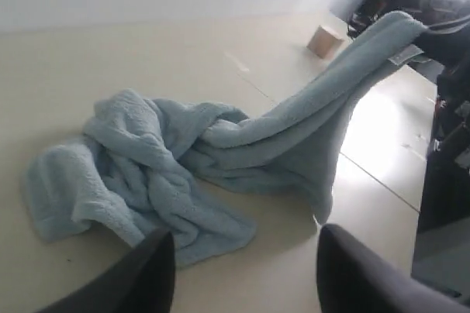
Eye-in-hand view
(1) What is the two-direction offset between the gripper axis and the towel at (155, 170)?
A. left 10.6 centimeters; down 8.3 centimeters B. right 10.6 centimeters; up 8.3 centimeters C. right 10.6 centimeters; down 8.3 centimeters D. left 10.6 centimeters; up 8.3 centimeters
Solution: A.
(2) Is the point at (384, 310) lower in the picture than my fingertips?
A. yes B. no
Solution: A.
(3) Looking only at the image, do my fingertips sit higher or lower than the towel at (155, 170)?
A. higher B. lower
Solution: B.
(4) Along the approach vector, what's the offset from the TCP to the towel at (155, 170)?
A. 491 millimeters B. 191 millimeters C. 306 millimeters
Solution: C.
